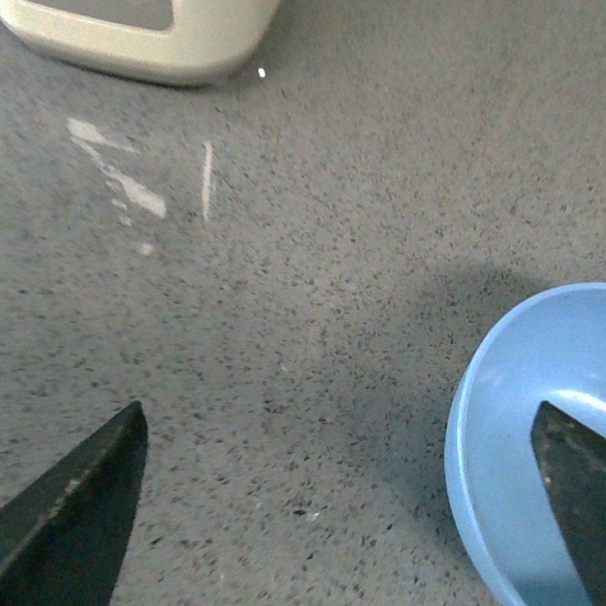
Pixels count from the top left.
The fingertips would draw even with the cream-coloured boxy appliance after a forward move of 209 mm.
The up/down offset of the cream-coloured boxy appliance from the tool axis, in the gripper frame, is 61 mm up.
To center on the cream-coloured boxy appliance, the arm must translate left.
